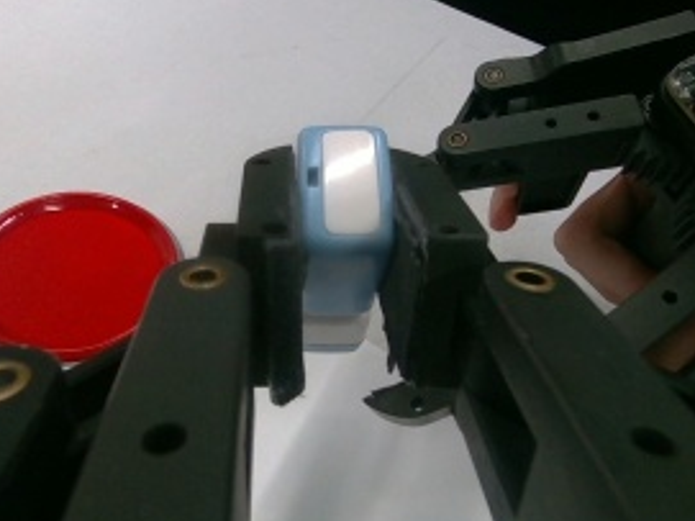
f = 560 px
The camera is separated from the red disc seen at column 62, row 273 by 7.6 inches.
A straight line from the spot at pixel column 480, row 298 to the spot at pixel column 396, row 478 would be 5.1 inches long.
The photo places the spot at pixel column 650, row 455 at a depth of 2.1 inches.
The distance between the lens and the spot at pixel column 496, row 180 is 6.2 inches.
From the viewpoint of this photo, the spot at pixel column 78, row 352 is 6.8 inches away.
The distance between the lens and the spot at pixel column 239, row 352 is 2.6 inches.
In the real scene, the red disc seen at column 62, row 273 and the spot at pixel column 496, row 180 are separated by 5.9 inches, point to point.
